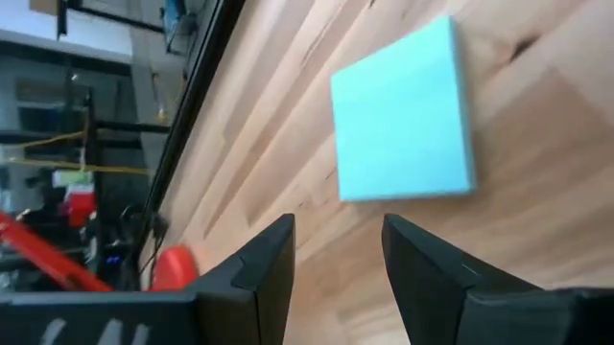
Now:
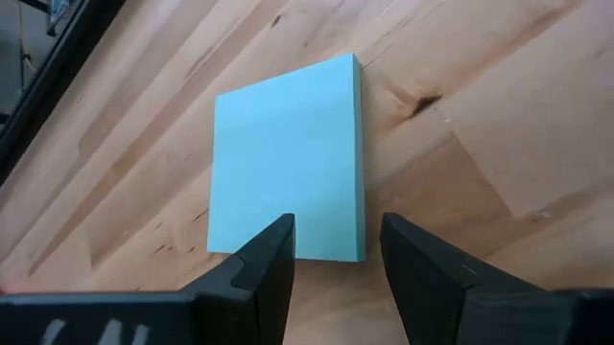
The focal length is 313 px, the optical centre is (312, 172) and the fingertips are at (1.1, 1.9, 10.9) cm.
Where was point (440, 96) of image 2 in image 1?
[538, 36]
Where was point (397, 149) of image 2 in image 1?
[499, 92]
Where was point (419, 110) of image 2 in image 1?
[517, 54]
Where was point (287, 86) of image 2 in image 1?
[393, 55]
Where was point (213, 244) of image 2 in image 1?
[344, 195]
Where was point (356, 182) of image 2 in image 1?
[461, 128]
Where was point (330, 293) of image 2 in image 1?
[453, 220]
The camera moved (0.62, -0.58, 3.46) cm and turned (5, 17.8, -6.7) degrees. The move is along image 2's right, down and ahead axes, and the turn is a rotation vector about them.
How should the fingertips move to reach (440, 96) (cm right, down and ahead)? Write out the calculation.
In image 1: (538, 36)
Lens distortion: small, but the shift is too small to rely on once the turn is undone
Depth ≈ 10.5 cm
Right of the camera = (x - centre x) × depth / focal length = (440 - 312) × 10.5 / 313 = 4.3 cm
Down from the camera = (y - centre y) × depth / focal length = (96 - 172) × 10.5 / 313 = -2.5 cm
Offset = (right, down, depth) - fingertips = (4.3, -2.5, 10.5) - (1.1, 1.9, 10.9) = (3.2, -4.4, -0.4) cm
If I closed now, would that point be between the fingertips? no
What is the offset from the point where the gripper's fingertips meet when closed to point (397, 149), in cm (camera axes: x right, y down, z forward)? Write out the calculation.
In image 1: (499, 92)
Lens distortion: small
With the camera's turn undone = (499, 92) rotated by (-5, -17.8, 6.7) degrees = (388, 142)
Shift in x = 388 - 397 = -9 px, too small to triangulate
Depth ≈ 11.1 cm
Right of the camera = (x - centre x) × depth / focal length = (397 - 312) × 11.1 / 313 = 3.0 cm
Down from the camera = (y - centre y) × depth / focal length = (149 - 172) × 11.1 / 313 = -0.8 cm
Offset = (right, down, depth) - fingertips = (3.0, -0.8, 11.1) - (1.1, 1.9, 10.9) = (1.9, -2.7, 0.2) cm
If I closed now, would that point be between the fingertips? no
